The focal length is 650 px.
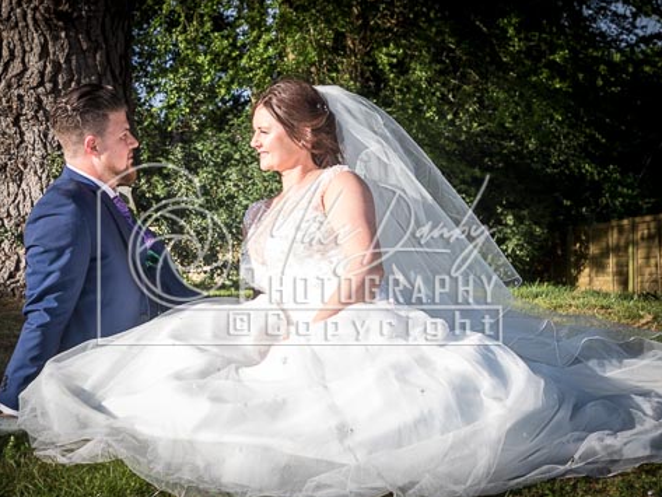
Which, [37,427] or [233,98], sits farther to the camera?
[233,98]

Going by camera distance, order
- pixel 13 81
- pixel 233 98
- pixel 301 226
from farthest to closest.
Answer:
pixel 233 98
pixel 13 81
pixel 301 226

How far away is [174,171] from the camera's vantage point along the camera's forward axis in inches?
399

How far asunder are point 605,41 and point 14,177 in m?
11.6

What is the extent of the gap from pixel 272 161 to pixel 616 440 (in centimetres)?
233

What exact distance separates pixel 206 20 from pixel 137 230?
823 cm

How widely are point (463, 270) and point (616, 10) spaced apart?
473 inches

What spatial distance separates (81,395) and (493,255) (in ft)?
9.27

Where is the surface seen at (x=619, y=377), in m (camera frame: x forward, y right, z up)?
(3.93, 1.71, -0.76)

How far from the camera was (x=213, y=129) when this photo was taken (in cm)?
1153

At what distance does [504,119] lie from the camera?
1163 cm

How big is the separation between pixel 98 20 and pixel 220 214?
355 centimetres

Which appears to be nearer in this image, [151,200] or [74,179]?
[74,179]

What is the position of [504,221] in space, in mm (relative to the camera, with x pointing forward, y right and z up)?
(13182, 3469, 533)

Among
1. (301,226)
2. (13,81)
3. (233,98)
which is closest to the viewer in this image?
(301,226)

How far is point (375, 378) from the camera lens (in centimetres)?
286

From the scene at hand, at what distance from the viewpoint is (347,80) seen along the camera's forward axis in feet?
35.9

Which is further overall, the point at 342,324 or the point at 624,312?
the point at 624,312

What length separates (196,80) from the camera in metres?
11.4

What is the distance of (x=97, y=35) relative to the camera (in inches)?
284

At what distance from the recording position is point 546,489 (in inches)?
110

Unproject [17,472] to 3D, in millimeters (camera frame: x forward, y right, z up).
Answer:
(2933, -1453, -1038)

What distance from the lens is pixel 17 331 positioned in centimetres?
608
